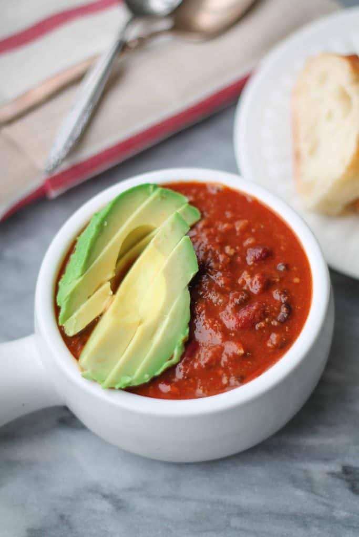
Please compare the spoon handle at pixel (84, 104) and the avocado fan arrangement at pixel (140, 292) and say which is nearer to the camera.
The avocado fan arrangement.
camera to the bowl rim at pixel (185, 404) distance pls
About 37.9 centimetres.
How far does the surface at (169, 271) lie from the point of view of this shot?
About 39.2 centimetres.
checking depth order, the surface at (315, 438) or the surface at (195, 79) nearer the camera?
The surface at (315, 438).
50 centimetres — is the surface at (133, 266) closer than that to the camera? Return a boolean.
True
